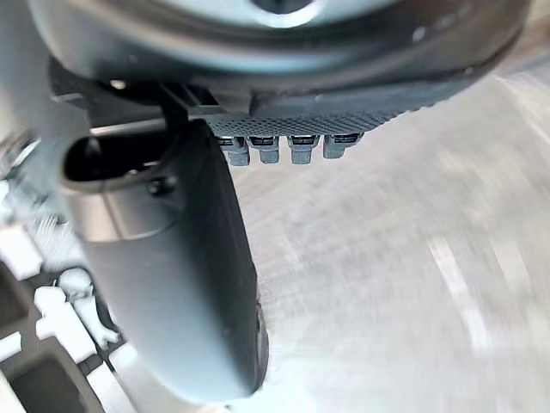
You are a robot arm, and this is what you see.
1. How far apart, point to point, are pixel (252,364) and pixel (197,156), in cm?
5.7
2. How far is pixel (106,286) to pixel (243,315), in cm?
3.1
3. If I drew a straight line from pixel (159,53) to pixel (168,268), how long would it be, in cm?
3.9
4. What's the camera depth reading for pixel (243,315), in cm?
6.5
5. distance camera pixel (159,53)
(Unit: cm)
4.6
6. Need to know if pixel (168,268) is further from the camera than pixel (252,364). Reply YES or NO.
NO
